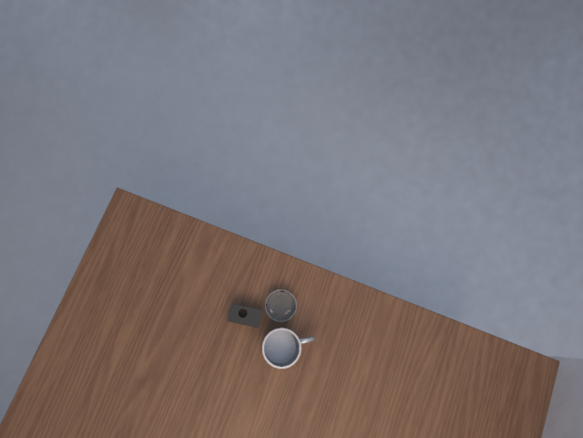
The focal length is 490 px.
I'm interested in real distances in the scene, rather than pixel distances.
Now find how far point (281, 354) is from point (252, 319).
Roughly 10.1 cm
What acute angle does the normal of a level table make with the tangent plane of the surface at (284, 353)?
Roughly 90 degrees
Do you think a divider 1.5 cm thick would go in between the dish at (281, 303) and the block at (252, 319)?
No
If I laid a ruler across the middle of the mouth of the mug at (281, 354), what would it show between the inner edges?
Roughly 7.2 cm
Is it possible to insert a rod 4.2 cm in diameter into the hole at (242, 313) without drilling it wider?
No
